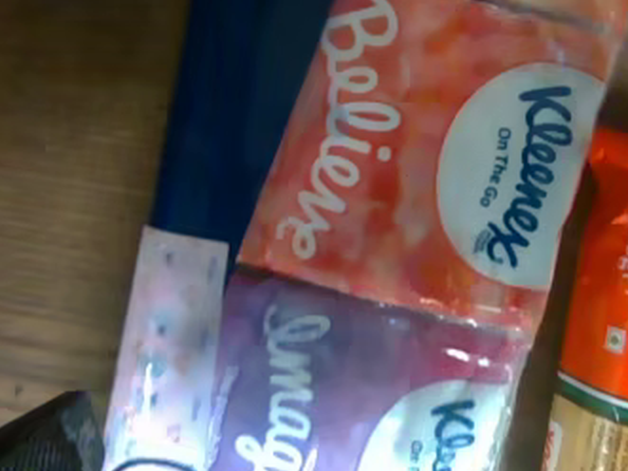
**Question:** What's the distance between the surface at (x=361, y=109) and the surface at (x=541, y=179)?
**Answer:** 3.1 centimetres

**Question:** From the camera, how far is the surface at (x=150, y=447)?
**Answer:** 11.7 centimetres

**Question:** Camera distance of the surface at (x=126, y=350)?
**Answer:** 11.8 centimetres

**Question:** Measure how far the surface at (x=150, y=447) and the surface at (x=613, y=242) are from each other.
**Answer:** 10.4 centimetres

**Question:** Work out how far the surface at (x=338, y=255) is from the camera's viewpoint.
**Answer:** 10.4 centimetres

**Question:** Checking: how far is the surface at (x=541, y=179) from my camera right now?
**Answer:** 9.5 centimetres

